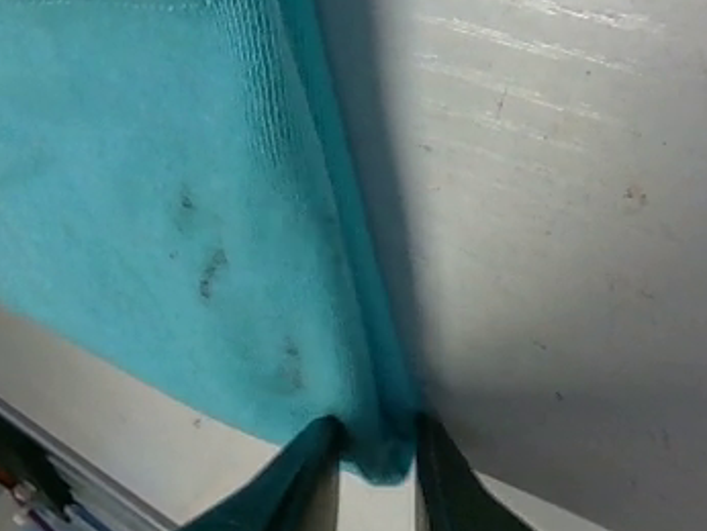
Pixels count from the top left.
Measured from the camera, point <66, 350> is 264 millimetres away.
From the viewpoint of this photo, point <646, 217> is 85 millimetres away.
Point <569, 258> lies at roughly 96 millimetres from the camera.
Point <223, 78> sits 109 millimetres from the camera.
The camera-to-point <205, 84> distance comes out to 113 millimetres.
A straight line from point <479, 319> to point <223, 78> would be 48 millimetres long.
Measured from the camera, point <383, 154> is 107 millimetres away.
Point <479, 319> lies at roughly 115 millimetres from the camera.
